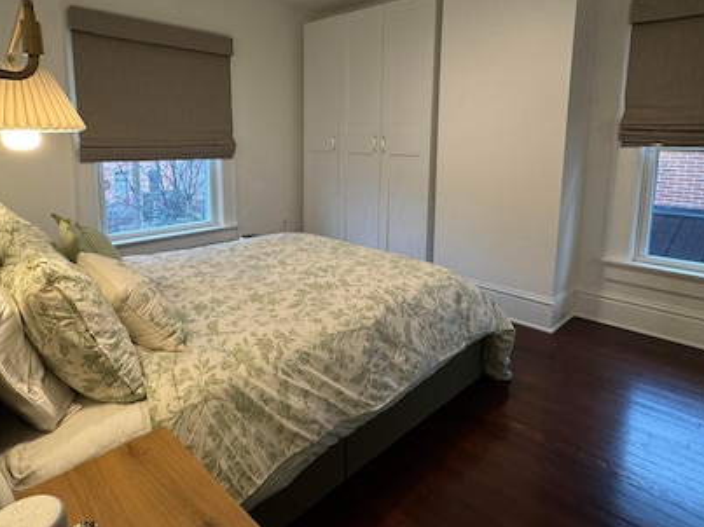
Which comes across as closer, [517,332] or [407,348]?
[407,348]

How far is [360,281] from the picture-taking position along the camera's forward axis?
7.15ft

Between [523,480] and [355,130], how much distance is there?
2834 millimetres

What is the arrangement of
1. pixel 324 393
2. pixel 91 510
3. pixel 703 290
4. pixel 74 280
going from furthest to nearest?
1. pixel 703 290
2. pixel 324 393
3. pixel 74 280
4. pixel 91 510

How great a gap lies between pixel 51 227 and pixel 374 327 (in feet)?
7.91

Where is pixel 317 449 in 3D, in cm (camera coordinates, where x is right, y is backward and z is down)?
(-12, -166, 61)

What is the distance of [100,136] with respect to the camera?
3036mm

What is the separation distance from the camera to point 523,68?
2.93 metres

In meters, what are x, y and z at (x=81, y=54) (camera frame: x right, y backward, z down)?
(-1.79, -2.84, -1.38)

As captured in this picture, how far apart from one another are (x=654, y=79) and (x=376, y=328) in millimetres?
2459

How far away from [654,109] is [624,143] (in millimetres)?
263

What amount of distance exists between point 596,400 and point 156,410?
212cm

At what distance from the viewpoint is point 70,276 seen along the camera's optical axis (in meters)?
1.26

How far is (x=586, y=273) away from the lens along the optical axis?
341 cm

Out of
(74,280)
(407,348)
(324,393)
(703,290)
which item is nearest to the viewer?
(74,280)

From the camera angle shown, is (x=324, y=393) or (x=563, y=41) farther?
(x=563, y=41)

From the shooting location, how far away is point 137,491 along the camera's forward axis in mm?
1007

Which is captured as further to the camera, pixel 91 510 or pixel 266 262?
pixel 266 262

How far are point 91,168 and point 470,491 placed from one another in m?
2.96

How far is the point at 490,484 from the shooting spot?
1.94 m

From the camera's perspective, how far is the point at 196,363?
1459 millimetres

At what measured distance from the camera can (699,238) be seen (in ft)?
9.94

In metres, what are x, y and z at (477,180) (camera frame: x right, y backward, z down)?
(0.89, -3.30, -0.61)
